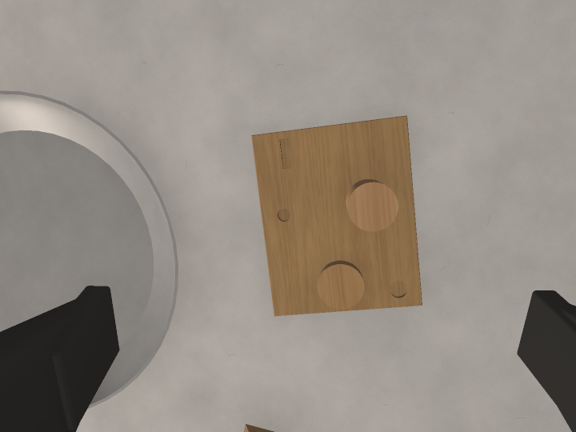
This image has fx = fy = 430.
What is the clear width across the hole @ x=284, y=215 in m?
0.01 metres
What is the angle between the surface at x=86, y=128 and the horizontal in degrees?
37 degrees
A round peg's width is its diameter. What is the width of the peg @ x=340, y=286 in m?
0.03 metres
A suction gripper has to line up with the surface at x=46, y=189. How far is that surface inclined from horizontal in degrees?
0 degrees
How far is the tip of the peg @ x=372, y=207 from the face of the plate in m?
0.04 metres
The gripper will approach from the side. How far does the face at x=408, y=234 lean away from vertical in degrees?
90 degrees
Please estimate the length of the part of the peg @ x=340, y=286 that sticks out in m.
0.01 metres
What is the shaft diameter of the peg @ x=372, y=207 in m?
0.03 metres
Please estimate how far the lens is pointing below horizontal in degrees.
80 degrees
